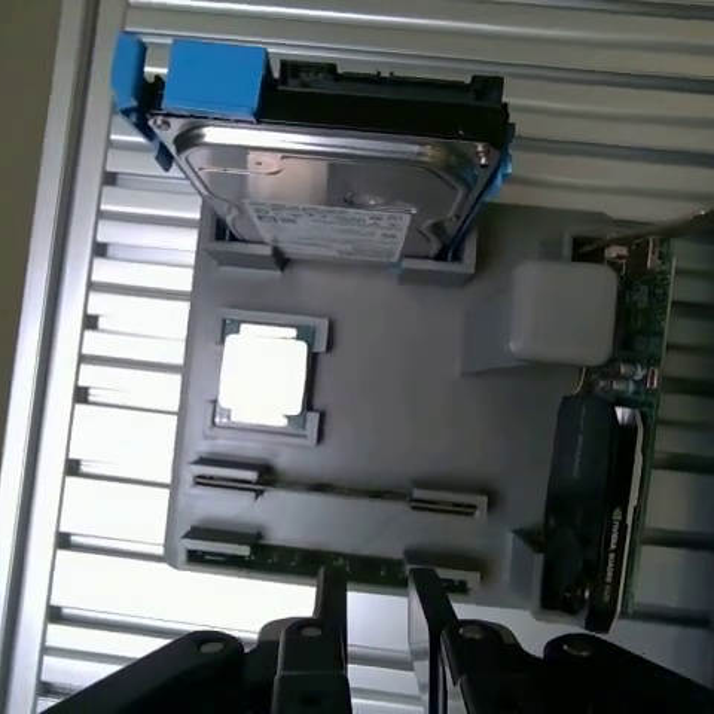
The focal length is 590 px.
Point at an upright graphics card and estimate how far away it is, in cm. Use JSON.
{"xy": [609, 493], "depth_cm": 22.6}
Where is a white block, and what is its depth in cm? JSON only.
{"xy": [561, 313], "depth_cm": 16.5}
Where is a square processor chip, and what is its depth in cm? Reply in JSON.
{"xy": [264, 374], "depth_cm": 29.3}
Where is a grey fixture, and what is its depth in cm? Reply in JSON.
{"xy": [377, 418], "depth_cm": 30.2}
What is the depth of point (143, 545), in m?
0.311
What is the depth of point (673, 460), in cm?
30.1
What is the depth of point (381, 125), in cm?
15.9
